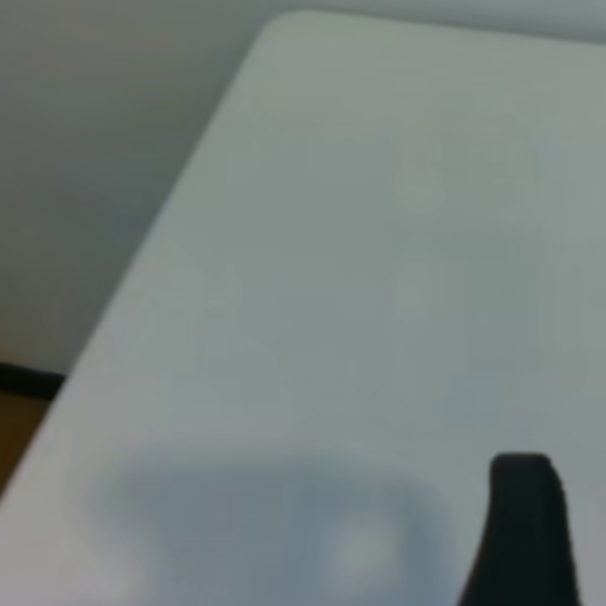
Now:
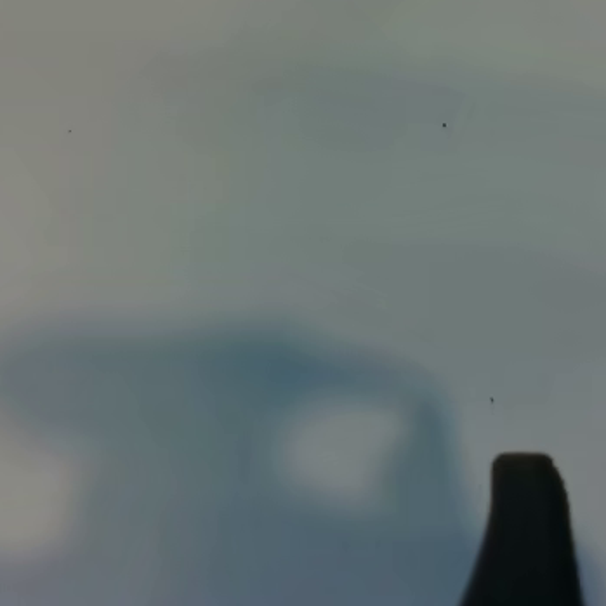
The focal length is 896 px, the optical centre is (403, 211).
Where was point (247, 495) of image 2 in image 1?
out of view
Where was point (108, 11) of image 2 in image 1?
[327, 394]
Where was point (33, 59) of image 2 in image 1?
[272, 431]
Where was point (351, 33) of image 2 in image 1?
[507, 427]
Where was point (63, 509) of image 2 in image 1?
out of view
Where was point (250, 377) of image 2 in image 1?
out of view
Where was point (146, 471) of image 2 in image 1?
out of view
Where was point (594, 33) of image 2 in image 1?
out of view
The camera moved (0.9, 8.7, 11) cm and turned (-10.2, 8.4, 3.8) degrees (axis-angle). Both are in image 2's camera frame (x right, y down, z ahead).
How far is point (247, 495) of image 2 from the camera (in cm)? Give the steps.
In image 1: out of view, so can't triangulate
Depth by eye ≈ 26.3 cm
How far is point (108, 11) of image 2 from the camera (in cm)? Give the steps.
In image 1: (327, 394)
Lens distortion: small
Without the rotation = (327, 394) rotated by (10.2, -8.4, -3.8) degrees = (202, 243)
Disparity in y = 243 - 11 = 232 px
Pixels from centre = 243 - 211 = 32 px
Depth = (focal length * move down - pixels from centre * move ahead) / disparity = (896 * 8.7 - 32 * 11) / 232 = (7795.2 - 352) / 232 = 7443.2 / 232 = 32.1 cm
